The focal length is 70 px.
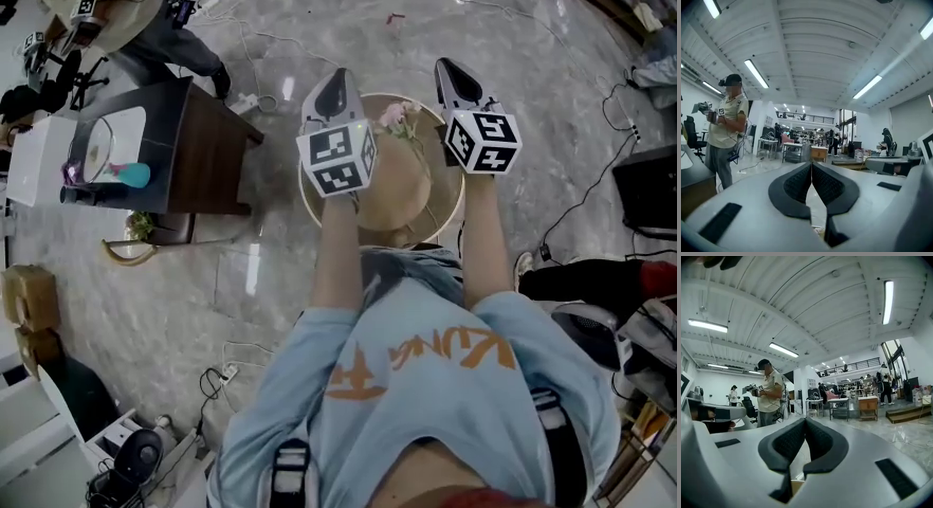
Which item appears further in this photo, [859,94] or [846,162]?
[846,162]

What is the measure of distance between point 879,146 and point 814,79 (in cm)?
377.3

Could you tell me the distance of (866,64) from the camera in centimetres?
113.5

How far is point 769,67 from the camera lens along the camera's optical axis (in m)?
1.680

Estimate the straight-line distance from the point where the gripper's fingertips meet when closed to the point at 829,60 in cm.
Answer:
206.1

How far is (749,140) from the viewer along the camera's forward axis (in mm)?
2695

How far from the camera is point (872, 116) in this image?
2982mm

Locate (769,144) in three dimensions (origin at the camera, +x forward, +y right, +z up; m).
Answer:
(2.741, -1.490, -0.709)

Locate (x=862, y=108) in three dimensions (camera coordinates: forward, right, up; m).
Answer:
(3.197, 2.865, 0.905)

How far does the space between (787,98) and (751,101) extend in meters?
2.255

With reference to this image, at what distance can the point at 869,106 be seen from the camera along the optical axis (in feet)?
9.945

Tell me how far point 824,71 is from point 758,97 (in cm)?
318.5

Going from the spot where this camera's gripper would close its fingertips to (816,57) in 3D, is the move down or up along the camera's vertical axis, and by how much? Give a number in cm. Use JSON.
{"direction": "up", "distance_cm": 161.7}

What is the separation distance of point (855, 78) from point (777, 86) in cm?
268.4

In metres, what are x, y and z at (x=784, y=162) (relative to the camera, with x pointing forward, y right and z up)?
(2.606, -0.876, -1.390)

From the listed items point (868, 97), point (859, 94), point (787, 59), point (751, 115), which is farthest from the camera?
point (751, 115)

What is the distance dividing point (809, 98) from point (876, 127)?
3486mm

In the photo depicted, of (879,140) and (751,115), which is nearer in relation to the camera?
(879,140)

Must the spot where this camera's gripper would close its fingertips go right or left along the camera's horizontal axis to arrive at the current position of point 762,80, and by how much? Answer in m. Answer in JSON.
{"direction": "left", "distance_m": 1.354}

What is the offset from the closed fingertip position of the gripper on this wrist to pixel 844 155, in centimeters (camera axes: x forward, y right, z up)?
(343.8, 196.0, -155.4)

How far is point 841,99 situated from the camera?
9.137 ft

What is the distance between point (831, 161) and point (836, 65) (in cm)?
334.4

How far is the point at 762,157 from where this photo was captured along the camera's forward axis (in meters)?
2.589

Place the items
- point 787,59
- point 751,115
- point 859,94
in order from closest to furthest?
point 787,59
point 859,94
point 751,115

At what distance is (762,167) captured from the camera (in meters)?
1.863

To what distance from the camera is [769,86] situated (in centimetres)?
255.3

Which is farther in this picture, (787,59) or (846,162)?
(846,162)
